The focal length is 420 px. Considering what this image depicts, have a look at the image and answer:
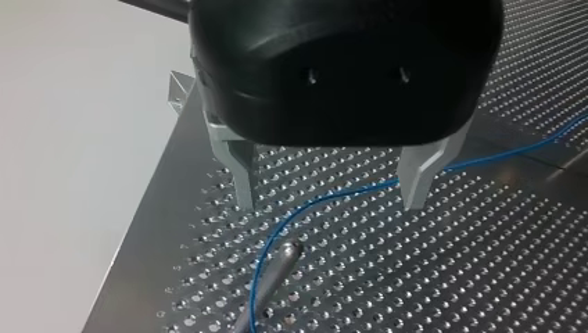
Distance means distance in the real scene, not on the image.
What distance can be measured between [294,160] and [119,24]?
0.264 metres

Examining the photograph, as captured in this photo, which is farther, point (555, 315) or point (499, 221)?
point (499, 221)

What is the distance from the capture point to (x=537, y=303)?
44.9 cm

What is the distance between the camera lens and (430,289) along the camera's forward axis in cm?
41.5

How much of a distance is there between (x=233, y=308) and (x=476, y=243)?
10.97 inches

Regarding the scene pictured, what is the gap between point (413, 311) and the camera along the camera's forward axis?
0.396 metres

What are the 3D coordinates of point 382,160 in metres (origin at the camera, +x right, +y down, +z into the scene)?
(0.098, -0.023, 0.496)

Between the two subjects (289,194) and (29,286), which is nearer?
(29,286)

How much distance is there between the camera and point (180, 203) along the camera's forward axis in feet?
1.271

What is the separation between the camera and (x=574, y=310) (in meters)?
0.456

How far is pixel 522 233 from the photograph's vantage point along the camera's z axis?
1.628ft

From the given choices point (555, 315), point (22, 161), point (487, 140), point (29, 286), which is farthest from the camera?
point (487, 140)

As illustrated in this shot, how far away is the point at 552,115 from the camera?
2.171ft

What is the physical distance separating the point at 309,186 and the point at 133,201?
0.567 ft

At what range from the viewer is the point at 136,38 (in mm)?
494

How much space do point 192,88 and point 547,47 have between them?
2.232 ft

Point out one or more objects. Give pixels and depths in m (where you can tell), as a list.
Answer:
- upright post [284, 253]: 0.219 m
- cable [305, 207]

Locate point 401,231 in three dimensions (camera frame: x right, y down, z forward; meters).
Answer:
(0.109, 0.054, 0.446)
